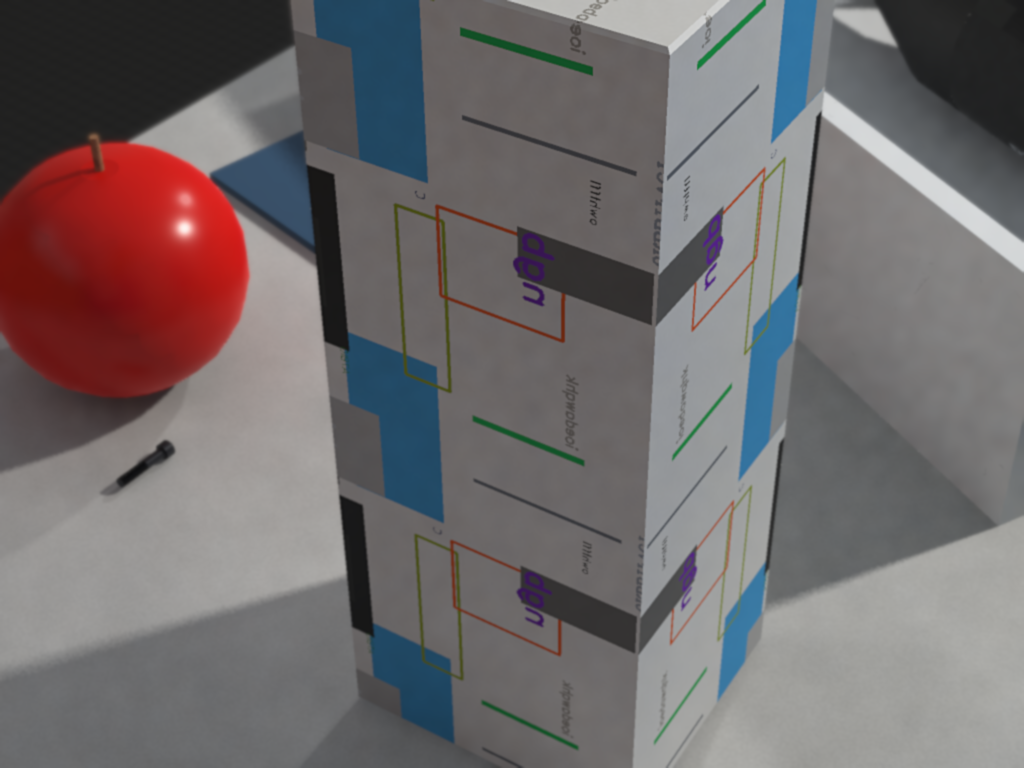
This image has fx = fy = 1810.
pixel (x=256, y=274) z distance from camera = 55.3 centimeters.
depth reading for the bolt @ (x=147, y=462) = 48.3 centimeters.
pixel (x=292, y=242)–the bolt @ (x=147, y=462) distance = 10.9 centimeters.
